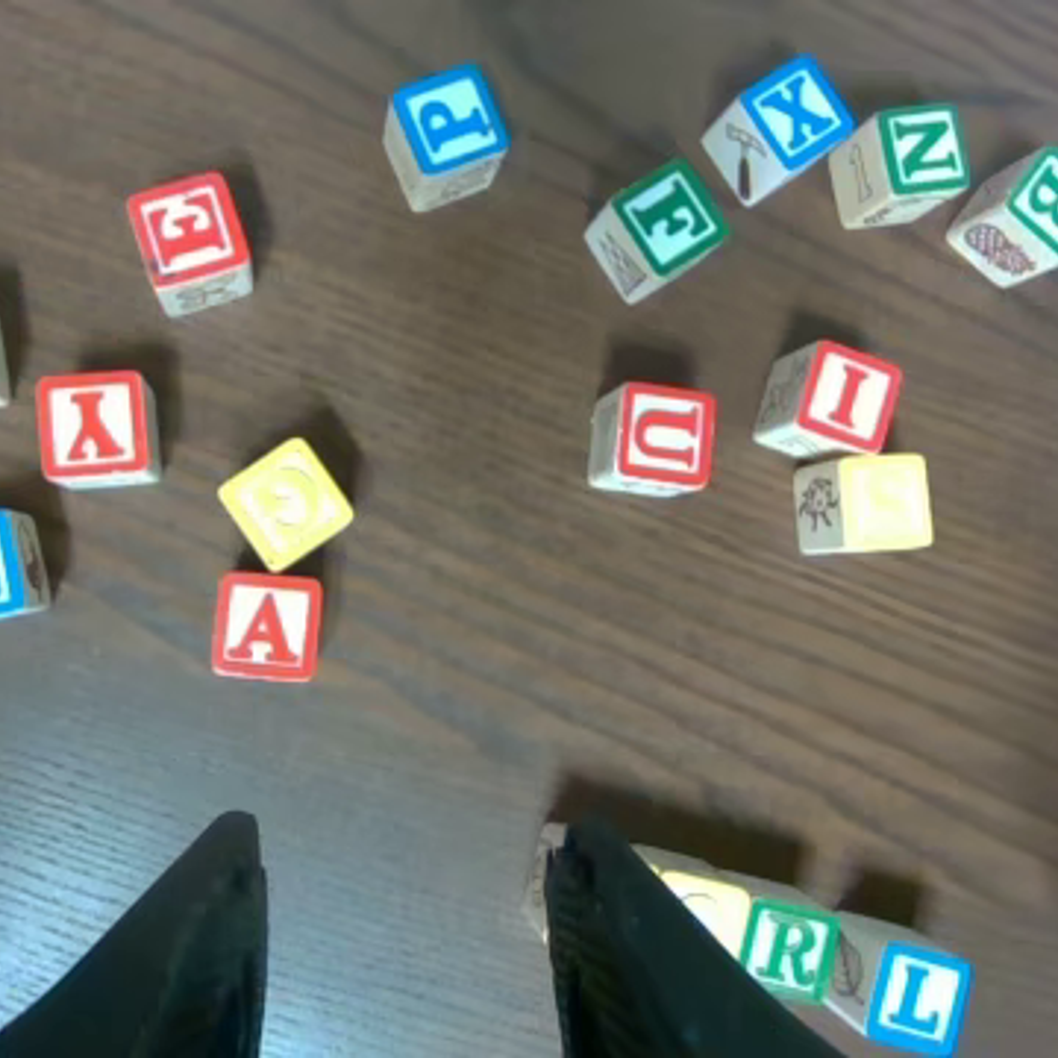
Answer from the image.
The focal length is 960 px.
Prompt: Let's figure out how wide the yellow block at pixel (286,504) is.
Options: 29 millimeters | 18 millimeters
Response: 29 millimeters

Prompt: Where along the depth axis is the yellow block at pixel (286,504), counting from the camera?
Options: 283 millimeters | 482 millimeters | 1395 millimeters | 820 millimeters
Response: 283 millimeters

